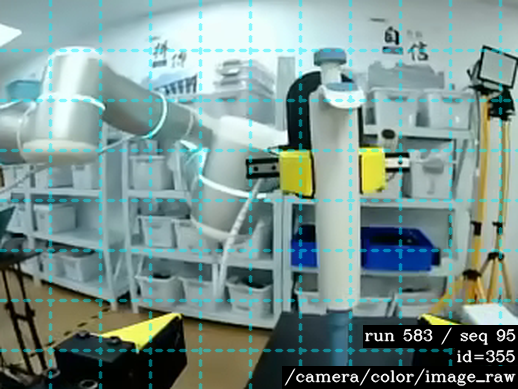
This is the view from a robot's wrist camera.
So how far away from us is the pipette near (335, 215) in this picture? 17 centimeters
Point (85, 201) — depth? 301 centimeters
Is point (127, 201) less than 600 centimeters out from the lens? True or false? true
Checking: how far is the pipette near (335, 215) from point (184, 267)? 252 centimeters
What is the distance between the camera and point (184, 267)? 253 centimeters
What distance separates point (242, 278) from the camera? 232 centimeters
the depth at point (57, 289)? 268 centimeters
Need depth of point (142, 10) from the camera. 265 centimeters
